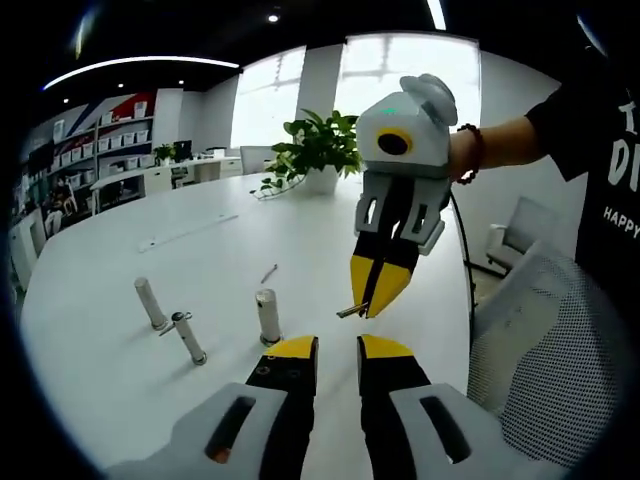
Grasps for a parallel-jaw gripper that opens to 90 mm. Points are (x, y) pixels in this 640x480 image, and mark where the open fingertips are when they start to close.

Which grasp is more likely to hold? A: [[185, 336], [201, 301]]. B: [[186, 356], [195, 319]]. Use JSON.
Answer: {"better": "B", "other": "finger_hits_object"}

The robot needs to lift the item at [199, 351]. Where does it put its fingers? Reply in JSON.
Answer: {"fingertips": [[180, 358], [193, 318]]}

